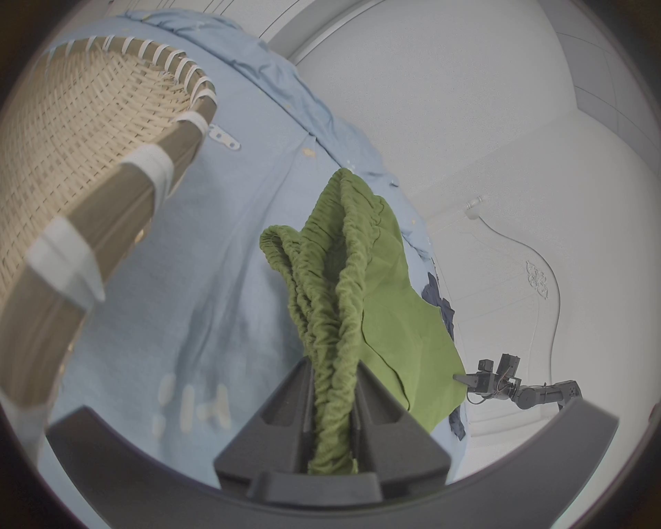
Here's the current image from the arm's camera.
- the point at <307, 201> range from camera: 0.242 m
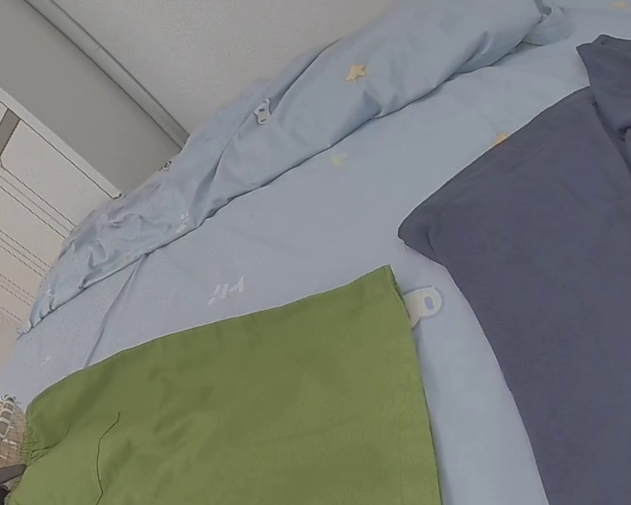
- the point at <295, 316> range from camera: 0.302 m
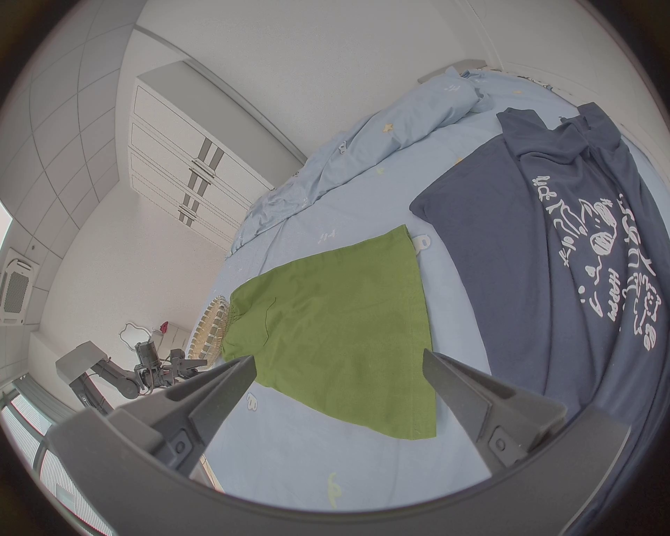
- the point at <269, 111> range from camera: 1.167 m
